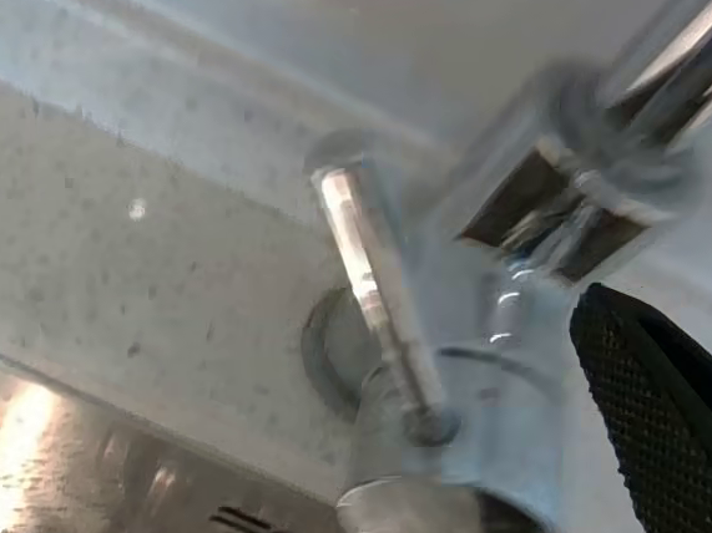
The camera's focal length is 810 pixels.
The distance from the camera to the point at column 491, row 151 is 20 cm.
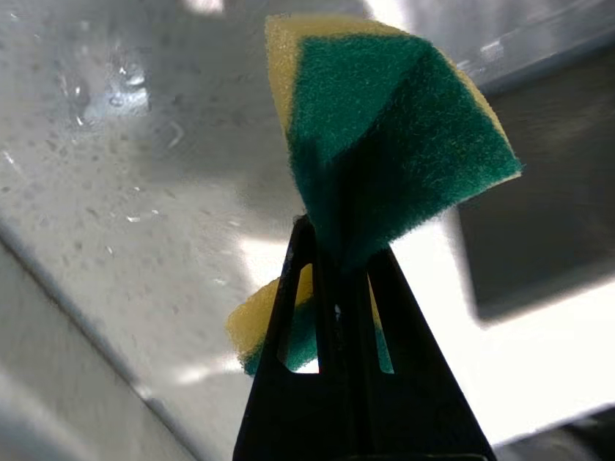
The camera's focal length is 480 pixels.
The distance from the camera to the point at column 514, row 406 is 28 cm.
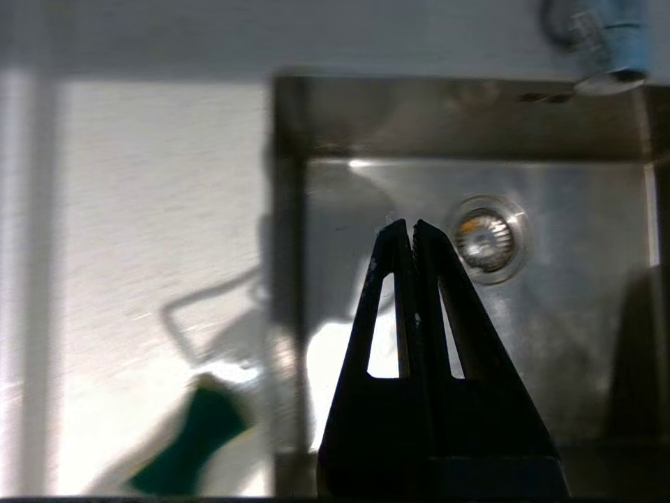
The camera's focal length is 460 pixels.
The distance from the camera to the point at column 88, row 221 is 37 cm.
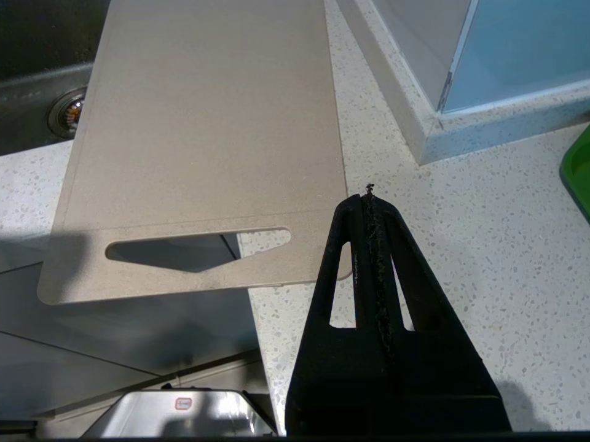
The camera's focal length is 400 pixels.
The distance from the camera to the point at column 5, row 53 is 72 cm.
